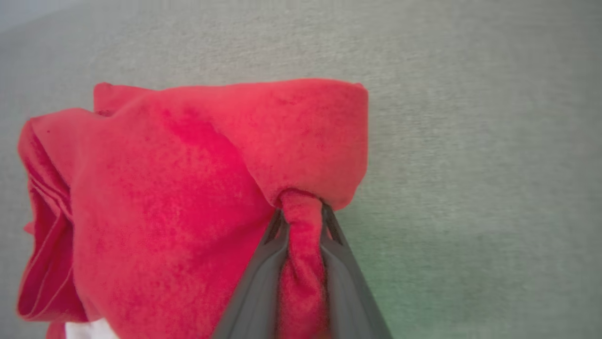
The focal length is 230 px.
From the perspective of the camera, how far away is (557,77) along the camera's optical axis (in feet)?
0.47

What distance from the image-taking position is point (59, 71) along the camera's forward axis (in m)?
0.22

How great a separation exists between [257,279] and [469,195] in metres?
0.13

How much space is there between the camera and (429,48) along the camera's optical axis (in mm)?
162

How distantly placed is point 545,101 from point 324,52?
149mm

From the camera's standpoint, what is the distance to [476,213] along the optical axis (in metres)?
0.13

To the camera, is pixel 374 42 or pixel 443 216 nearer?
pixel 443 216

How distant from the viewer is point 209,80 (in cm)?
17.8

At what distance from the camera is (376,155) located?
0.475 feet

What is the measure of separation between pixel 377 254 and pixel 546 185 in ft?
0.34

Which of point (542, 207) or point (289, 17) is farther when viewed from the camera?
point (289, 17)

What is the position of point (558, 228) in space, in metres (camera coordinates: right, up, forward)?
(0.140, -0.033, 0.119)

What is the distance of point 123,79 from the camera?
0.19 meters

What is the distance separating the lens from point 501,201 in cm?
12.7

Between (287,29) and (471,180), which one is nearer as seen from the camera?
(471,180)

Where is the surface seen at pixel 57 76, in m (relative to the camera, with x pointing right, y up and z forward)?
(-0.241, 0.089, 0.214)

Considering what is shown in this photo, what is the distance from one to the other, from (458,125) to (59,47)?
0.39m
